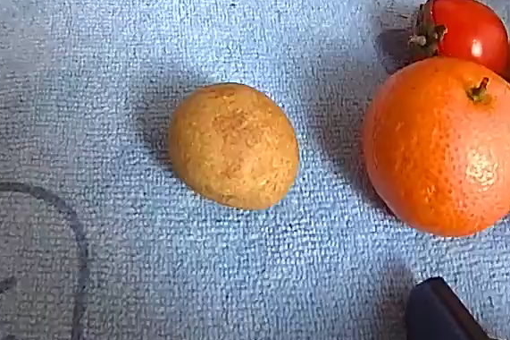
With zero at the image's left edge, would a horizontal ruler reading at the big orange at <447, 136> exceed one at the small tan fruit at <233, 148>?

Yes.

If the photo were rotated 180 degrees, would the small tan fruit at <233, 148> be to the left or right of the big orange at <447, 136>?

Right.

